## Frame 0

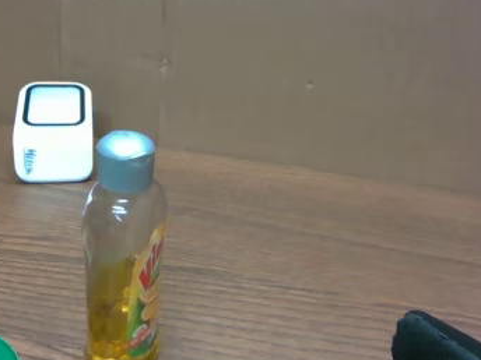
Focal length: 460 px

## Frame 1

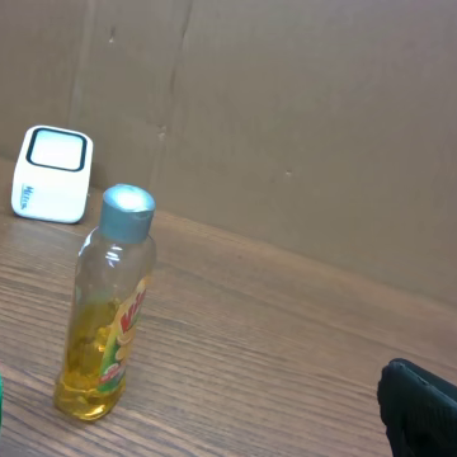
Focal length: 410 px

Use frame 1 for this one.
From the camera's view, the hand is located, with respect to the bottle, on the right.
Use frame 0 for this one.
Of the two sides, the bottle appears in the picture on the left.
